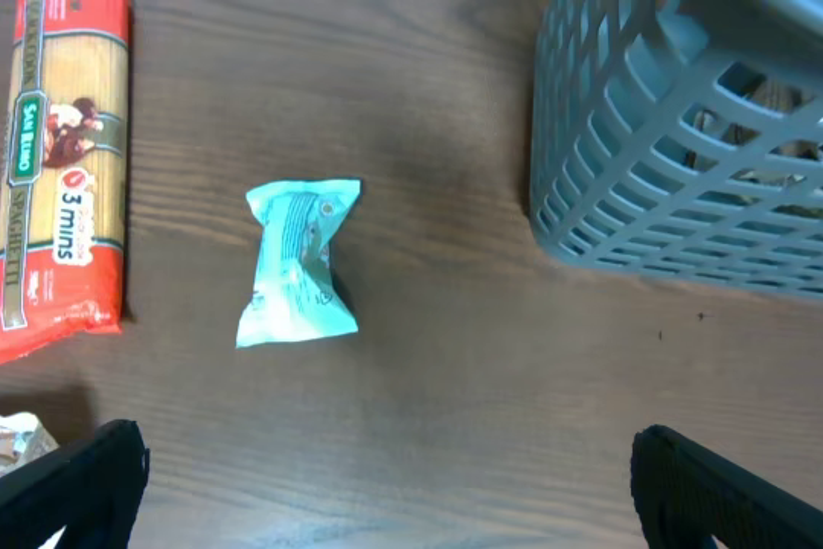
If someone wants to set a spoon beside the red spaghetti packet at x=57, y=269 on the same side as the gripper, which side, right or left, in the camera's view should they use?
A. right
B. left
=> A. right
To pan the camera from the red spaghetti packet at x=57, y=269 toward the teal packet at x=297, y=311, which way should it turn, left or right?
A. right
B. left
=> A. right
